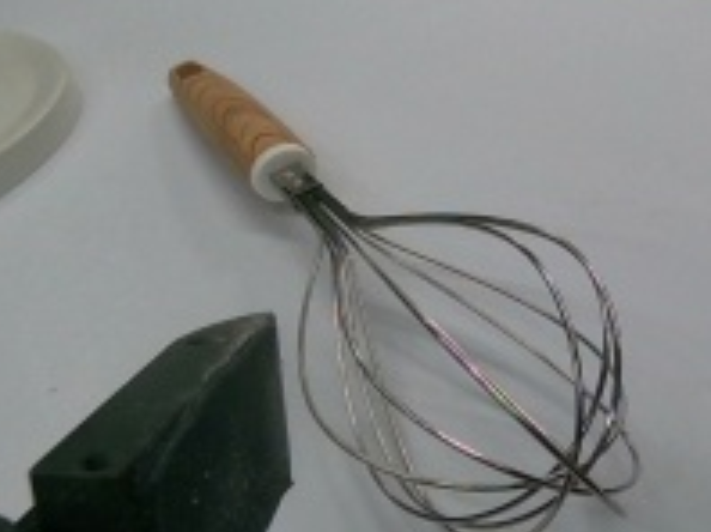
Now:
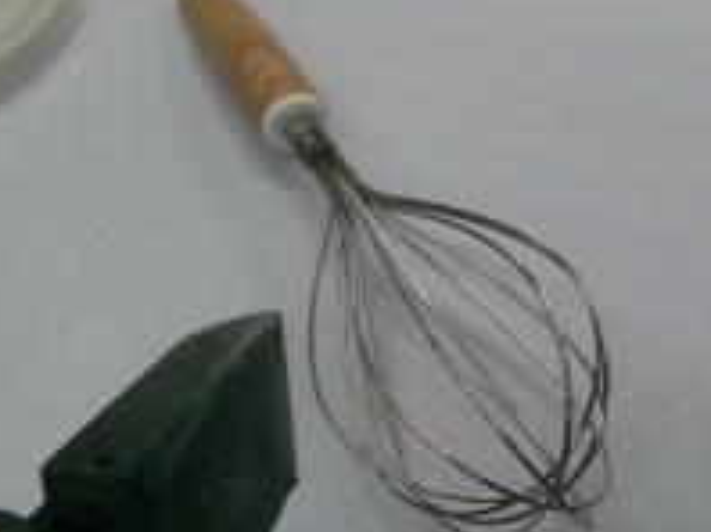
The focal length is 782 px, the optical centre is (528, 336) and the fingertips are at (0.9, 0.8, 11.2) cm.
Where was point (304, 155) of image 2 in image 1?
[294, 198]
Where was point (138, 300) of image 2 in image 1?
[129, 353]
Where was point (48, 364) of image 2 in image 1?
[37, 423]
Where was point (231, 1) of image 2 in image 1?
[217, 79]
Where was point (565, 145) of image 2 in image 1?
[558, 164]
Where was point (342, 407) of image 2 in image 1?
[338, 412]
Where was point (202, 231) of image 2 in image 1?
[195, 284]
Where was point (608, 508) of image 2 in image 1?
[641, 501]
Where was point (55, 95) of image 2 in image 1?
[52, 185]
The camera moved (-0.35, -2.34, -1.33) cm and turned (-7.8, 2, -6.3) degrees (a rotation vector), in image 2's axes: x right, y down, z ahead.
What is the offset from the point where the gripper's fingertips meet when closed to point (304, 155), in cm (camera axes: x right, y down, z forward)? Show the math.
In image 1: (294, 198)
Lens distortion: small
Corrected for the turn = (294, 198) rotated by (7.8, -2, 6.3) degrees = (278, 55)
Disparity in y = 55 - 155 = -100 px
Pixels from centre = 55 - 336 = -281 px
Depth = (focal length · move down - pixels from centre · move ahead) / disparity = (782 · (-2.34) - (-281) · (-1.33)) / (-100) = (-1829.88 - 373.73) / (-100) = -2203.61 / (-100) = 22.0 cm
Right of the camera = (x - centre x) · depth / focal length = (304 - 528) · 22.0 / 782 = -6.3 cm
Down from the camera = (y - centre y) · depth / focal length = (155 - 336) · 22.0 / 782 = -5.1 cm
Offset = (right, down, depth) - fingertips = (-6.3, -5.1, 22.0) - (0.9, 0.8, 11.2) = (-7.2, -5.9, 10.8) cm
Would closing now pinch that exact spot? no
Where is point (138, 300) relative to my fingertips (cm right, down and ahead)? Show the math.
In image 1: (129, 353)
Lens distortion: small
Corrected for the turn = (129, 353) rotated by (7.8, -2, 6.3) degrees = (96, 199)
Disparity in y = 199 - 300 = -101 px
Pixels from centre = 199 - 336 = -137 px
Depth = (focal length · move down - pixels from centre · move ahead) / disparity = (782 · (-2.34) - (-137) · (-1.33)) / (-101) = (-1829.88 - 182.21) / (-101) = -2012.09 / (-101) = 19.9 cm
Right of the camera = (x - centre x) · depth / focal length = (138 - 528) · 19.9 / 782 = -9.9 cm
Down from the camera = (y - centre y) · depth / focal length = (300 - 336) · 19.9 / 782 = -0.9 cm
Offset = (right, down, depth) - fingertips = (-9.9, -0.9, 19.9) - (0.9, 0.8, 11.2) = (-10.8, -1.7, 8.7) cm
Would closing now pinch that exact spot? no
